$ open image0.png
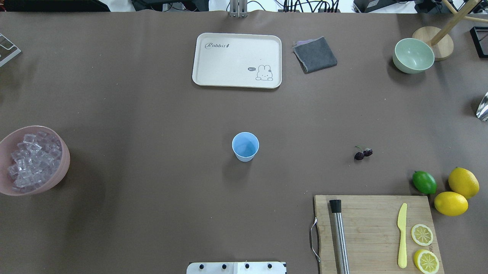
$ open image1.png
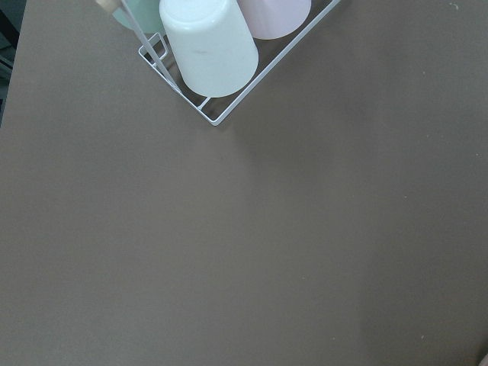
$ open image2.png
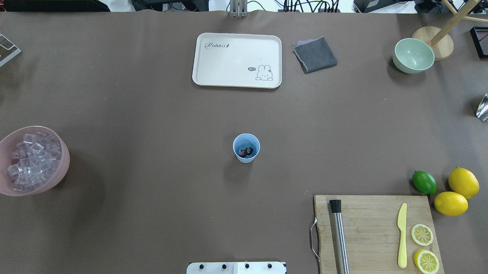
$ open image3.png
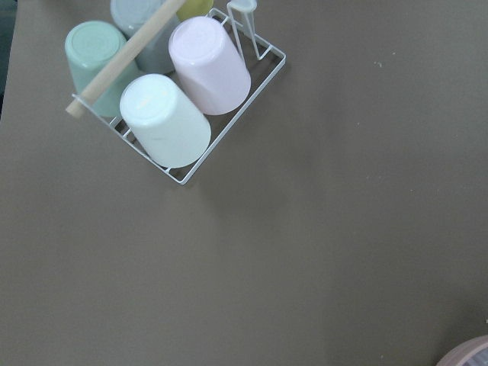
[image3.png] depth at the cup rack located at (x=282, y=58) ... 19.4 inches
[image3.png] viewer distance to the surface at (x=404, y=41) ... 19.2 inches
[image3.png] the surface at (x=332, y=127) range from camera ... 18.5 inches
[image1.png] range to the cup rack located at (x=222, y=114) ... 16.0 inches
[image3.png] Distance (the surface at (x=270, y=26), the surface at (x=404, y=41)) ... 7.3 inches
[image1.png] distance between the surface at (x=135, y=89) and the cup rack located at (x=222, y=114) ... 4.5 inches
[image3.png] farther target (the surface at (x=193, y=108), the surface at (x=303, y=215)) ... The surface at (x=303, y=215)
